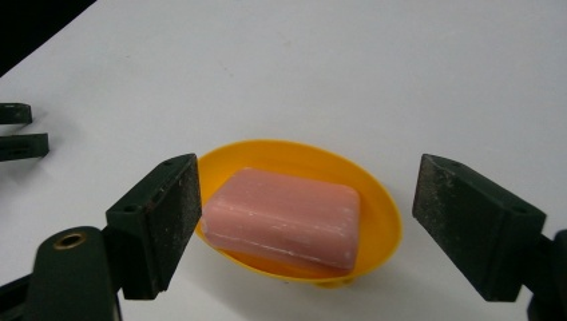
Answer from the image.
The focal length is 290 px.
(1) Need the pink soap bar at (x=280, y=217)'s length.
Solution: Estimated 2.8 inches.
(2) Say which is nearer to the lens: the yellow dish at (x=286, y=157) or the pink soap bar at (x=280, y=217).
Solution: It looks like the pink soap bar is nearer.
